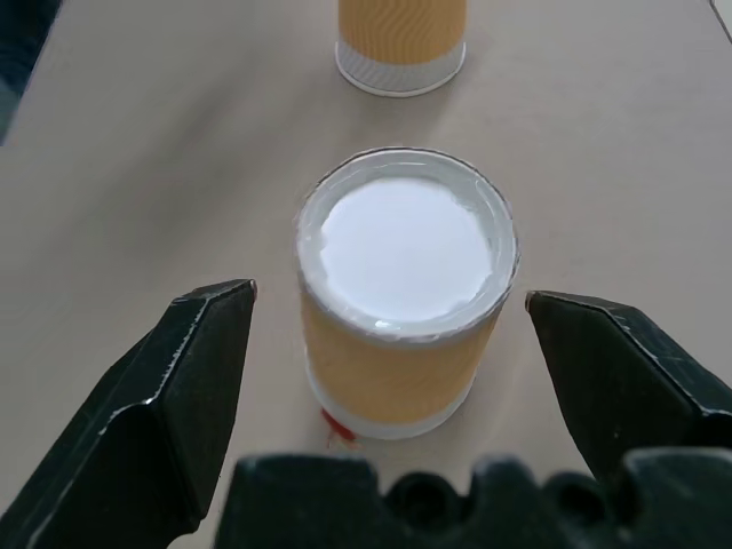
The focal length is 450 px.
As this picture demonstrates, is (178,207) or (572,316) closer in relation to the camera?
(572,316)

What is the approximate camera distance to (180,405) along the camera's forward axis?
61 millimetres

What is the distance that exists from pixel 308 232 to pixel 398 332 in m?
0.034

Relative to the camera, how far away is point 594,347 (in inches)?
3.02

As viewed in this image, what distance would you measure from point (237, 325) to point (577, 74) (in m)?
0.249

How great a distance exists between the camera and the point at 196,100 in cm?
24.0

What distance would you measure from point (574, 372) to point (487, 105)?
7.56 inches

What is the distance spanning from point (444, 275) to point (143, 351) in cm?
6.7

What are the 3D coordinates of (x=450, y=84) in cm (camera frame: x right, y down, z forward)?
(4.9, -10.3, 24.6)

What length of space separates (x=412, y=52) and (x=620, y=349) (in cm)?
18.7

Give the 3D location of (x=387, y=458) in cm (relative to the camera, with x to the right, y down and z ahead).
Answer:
(1.0, 6.6, 16.0)

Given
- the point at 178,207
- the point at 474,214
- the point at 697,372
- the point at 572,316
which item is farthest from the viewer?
the point at 178,207

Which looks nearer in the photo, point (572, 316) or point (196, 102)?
point (572, 316)

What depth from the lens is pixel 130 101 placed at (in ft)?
0.790

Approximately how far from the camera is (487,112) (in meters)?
0.238

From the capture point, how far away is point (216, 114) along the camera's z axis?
0.236 meters

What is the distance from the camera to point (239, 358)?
0.303ft

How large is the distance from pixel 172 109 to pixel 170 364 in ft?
0.705

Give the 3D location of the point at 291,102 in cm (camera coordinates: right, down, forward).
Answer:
(-3.7, -9.1, 24.1)

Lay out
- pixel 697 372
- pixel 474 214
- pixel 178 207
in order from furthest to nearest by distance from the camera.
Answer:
pixel 178 207 → pixel 474 214 → pixel 697 372

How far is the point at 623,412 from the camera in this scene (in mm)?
69

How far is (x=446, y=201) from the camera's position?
11.8 cm
